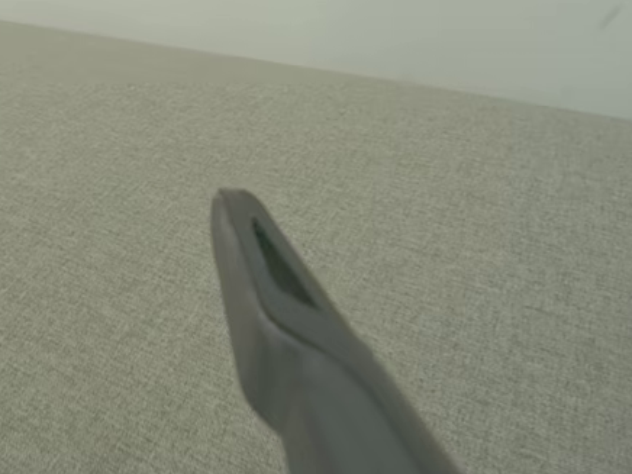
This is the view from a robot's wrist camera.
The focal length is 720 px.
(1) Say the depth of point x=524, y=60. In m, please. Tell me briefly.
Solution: Roughly 0.57 m from the viewpoint.
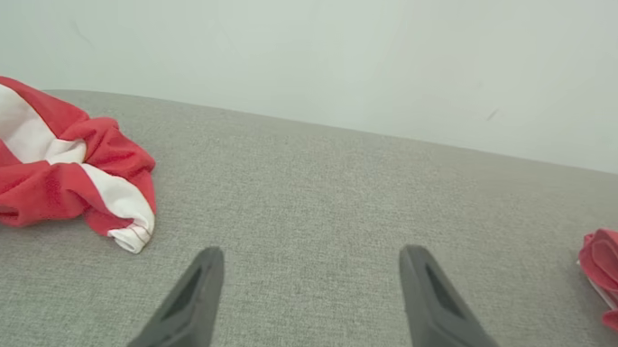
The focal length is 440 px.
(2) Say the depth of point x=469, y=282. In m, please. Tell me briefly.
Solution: Roughly 0.27 m from the viewpoint.
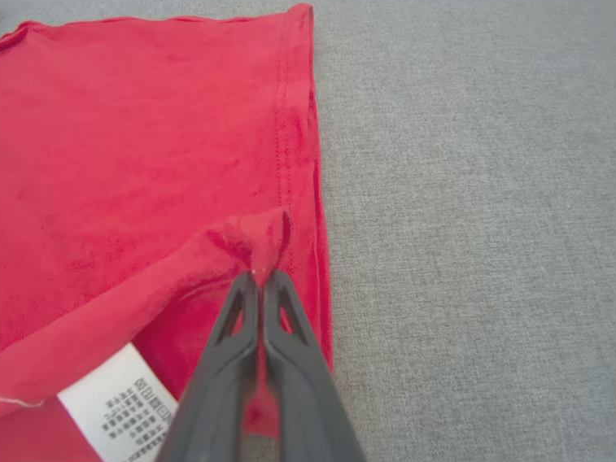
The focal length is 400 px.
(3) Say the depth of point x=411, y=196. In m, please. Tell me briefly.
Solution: Roughly 0.19 m from the viewpoint.
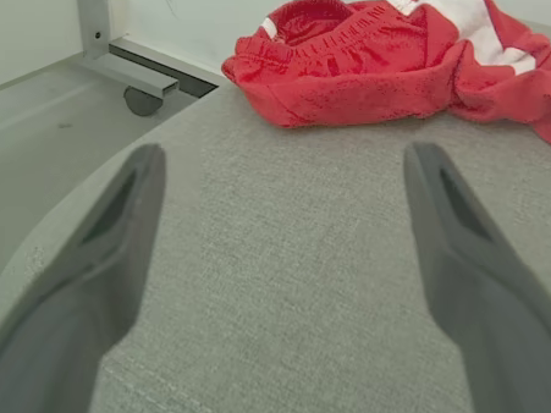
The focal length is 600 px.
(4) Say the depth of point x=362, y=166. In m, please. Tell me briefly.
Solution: Roughly 0.34 m from the viewpoint.
